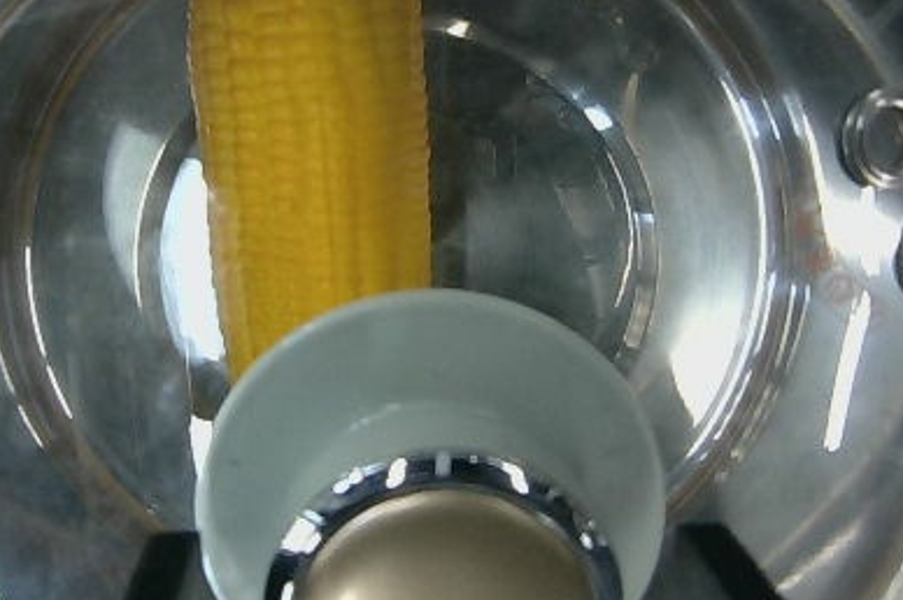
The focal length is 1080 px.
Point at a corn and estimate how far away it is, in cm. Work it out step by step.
Location: (306, 12)
Edge pixels: (204, 155), (426, 130)
Size in pixels = sqrt((426 - 204)**2 + (155 - 130)**2) = 223 px
Physical size ~ 4.7 cm
Distance from the camera = focal length * physical size / size in pixels = 1080 * 4.7 / 223 = 22.8 cm
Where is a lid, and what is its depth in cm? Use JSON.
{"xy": [755, 136], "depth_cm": 24.6}
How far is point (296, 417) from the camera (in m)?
0.153
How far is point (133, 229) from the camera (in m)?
0.256
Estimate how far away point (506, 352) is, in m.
0.151
